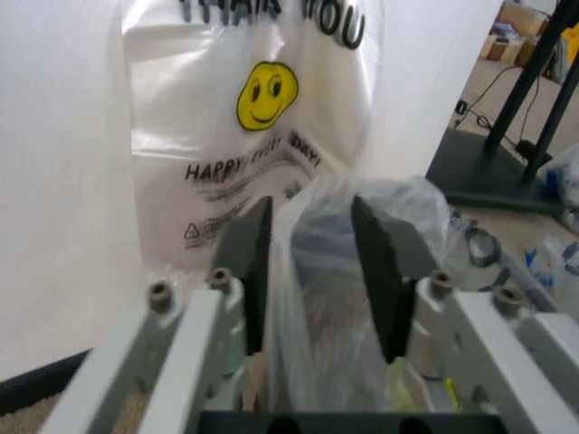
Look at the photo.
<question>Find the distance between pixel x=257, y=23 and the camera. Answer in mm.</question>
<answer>It's about 303 mm away.</answer>
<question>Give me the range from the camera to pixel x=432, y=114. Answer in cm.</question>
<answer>It's roughly 61.1 cm from the lens.</answer>
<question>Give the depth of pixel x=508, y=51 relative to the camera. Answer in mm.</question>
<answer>3625 mm or so.</answer>
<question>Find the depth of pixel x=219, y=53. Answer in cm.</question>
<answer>Pixel x=219, y=53 sits about 28.4 cm away.</answer>
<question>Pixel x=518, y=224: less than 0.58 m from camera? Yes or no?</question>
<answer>no</answer>
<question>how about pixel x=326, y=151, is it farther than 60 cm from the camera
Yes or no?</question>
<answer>no</answer>
